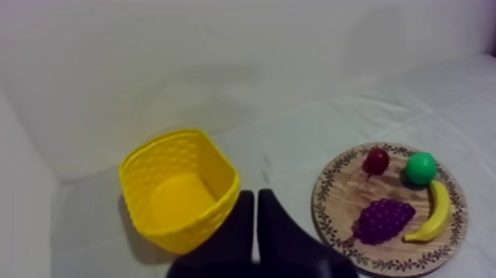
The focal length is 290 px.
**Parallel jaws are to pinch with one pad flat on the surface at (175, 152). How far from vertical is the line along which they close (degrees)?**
83 deg.

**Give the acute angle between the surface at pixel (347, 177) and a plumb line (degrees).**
79 deg.

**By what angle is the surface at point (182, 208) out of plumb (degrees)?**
89 deg.

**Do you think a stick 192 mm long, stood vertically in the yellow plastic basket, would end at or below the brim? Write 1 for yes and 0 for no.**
0

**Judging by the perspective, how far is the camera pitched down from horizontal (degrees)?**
39 deg.

